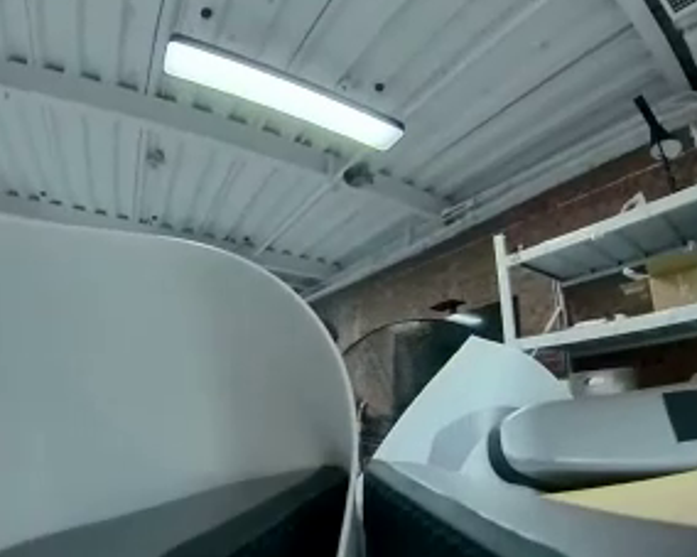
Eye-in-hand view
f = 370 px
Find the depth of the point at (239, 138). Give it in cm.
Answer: 238 cm
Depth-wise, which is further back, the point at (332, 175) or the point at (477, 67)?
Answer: the point at (332, 175)
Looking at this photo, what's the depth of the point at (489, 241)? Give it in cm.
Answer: 280 cm
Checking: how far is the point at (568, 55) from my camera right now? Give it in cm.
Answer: 170 cm
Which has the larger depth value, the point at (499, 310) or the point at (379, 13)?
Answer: the point at (499, 310)
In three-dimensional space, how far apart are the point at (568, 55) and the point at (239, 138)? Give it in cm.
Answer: 209 cm
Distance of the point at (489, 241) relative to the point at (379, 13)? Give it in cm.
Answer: 184 cm
